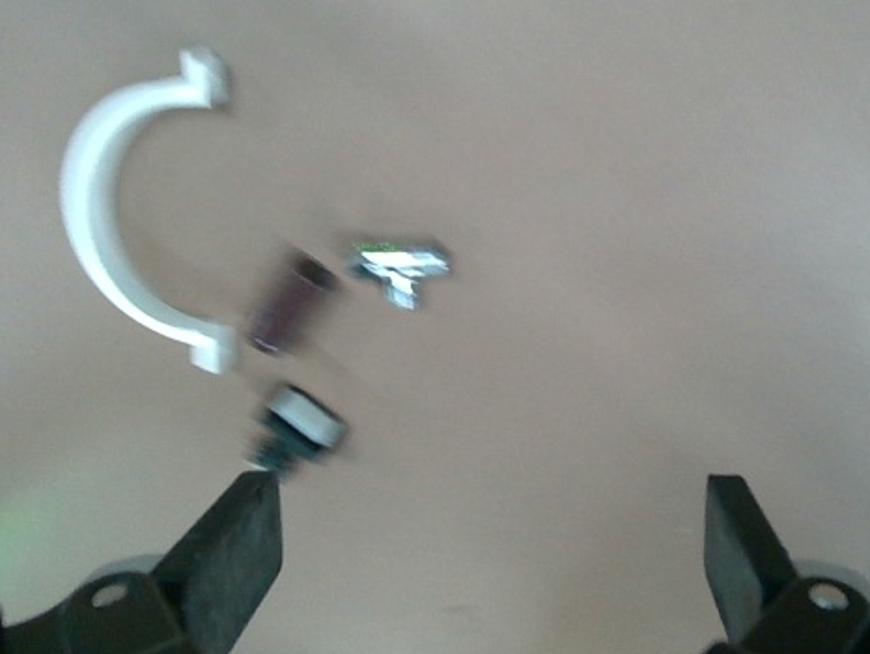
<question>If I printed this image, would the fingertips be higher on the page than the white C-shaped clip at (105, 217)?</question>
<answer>no</answer>
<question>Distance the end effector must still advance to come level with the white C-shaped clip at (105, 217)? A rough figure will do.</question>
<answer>31 centimetres</answer>
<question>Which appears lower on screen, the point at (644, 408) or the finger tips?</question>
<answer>the finger tips</answer>
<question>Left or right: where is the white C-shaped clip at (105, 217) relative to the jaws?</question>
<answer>left</answer>
